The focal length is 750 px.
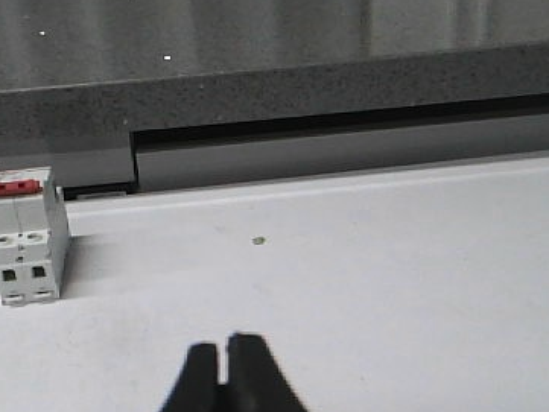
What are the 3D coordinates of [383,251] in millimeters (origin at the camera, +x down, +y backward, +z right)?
(29, -493, 71)

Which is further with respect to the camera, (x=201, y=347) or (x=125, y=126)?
(x=125, y=126)

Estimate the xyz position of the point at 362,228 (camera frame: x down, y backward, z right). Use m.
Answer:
(0.016, -0.519, 0.060)

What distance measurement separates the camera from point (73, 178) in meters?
0.574

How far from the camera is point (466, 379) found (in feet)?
1.265

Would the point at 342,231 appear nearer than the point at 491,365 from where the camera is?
No

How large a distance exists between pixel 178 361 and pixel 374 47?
0.928 ft

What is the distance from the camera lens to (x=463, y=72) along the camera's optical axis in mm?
547

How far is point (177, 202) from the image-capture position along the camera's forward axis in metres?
0.563

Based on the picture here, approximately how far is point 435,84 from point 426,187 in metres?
0.077

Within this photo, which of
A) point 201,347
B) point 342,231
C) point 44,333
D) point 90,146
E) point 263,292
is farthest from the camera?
point 90,146

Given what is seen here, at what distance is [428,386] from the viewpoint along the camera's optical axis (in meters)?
0.382

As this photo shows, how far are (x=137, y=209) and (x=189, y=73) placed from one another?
0.109 meters

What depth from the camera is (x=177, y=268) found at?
0.484m

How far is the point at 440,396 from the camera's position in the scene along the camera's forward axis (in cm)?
37.6

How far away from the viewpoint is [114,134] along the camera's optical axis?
1.826 ft

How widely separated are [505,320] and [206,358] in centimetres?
35.0

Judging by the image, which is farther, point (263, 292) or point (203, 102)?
point (203, 102)

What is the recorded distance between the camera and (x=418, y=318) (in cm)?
43.1

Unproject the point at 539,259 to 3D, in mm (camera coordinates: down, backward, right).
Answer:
(33, -480, 163)

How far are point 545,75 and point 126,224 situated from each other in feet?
1.051

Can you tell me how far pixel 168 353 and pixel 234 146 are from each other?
0.212 meters

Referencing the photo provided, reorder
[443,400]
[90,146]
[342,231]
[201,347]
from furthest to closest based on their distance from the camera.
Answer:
[90,146] → [342,231] → [443,400] → [201,347]
